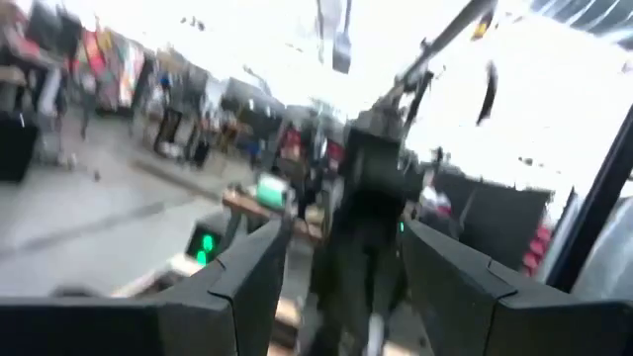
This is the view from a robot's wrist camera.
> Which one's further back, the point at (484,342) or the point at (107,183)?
The point at (107,183), by depth.
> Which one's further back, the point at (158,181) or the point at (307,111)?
The point at (307,111), by depth.
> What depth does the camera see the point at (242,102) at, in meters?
Roughly 5.45 meters.
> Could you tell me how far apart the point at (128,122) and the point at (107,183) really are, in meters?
approx 2.45 meters
